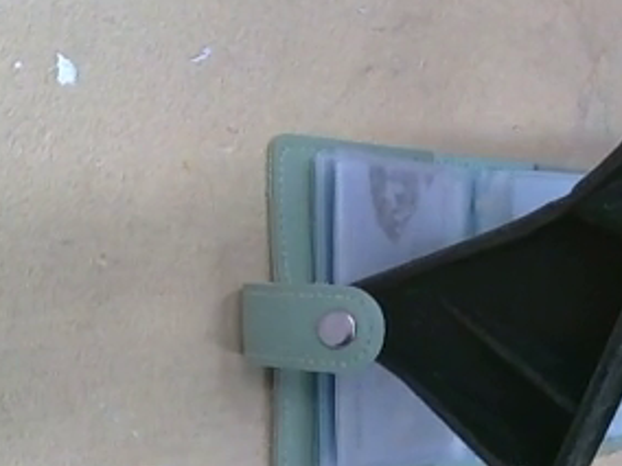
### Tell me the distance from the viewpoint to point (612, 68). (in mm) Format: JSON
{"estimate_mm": 326}

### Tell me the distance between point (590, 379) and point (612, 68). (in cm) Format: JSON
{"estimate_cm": 18.7}

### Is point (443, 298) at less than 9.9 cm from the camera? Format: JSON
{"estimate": false}

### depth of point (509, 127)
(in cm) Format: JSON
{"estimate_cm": 29.5}

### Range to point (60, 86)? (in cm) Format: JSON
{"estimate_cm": 21.6}

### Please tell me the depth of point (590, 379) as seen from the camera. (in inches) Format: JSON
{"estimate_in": 6.8}

